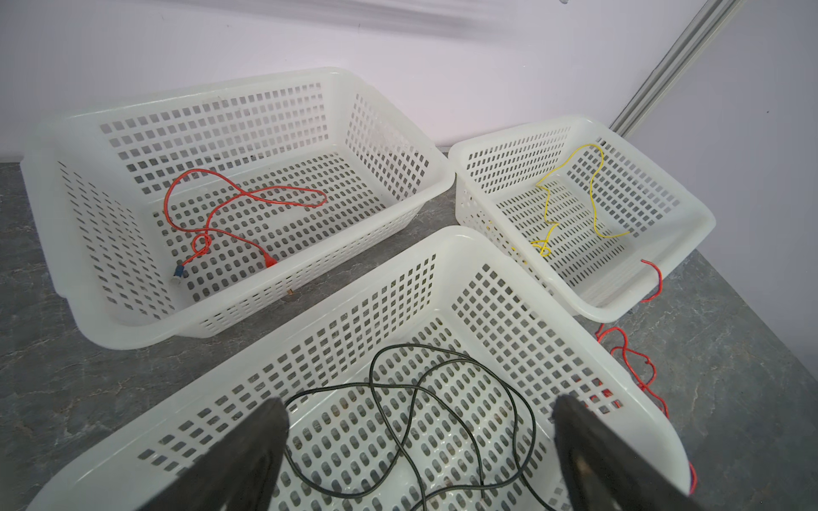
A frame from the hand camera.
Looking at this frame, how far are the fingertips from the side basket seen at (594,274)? 18 in
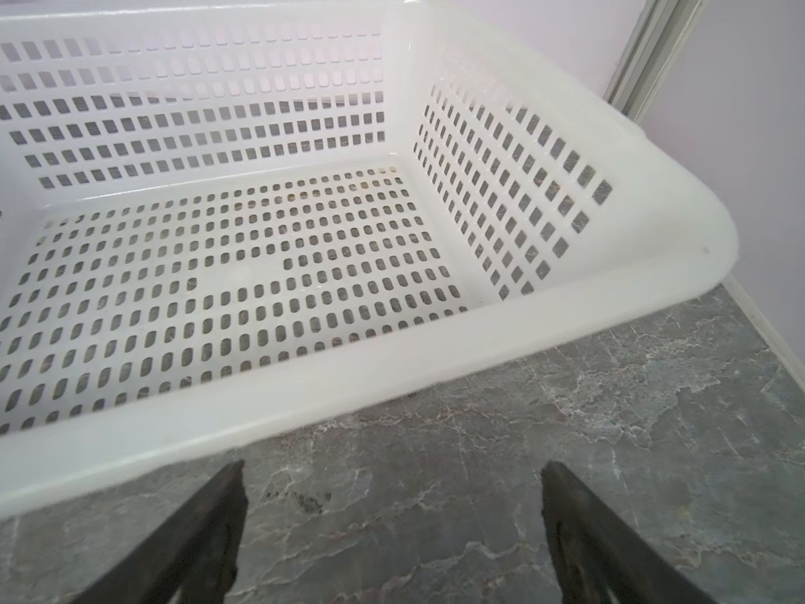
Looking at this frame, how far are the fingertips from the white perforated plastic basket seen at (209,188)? 10 in
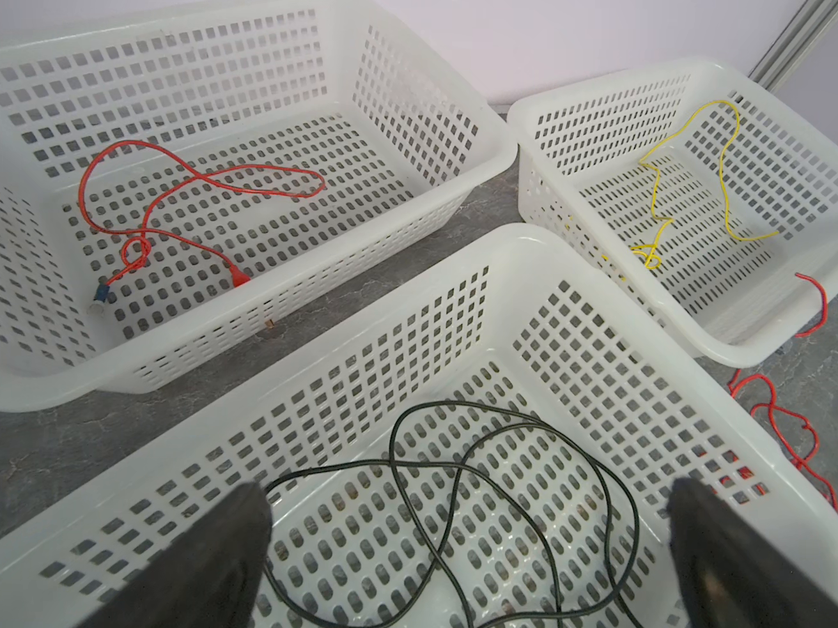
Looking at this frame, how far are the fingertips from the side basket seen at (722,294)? 17 in
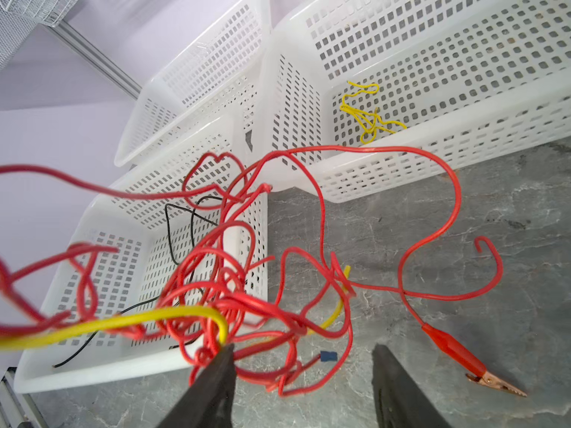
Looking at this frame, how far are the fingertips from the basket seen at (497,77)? 12 in
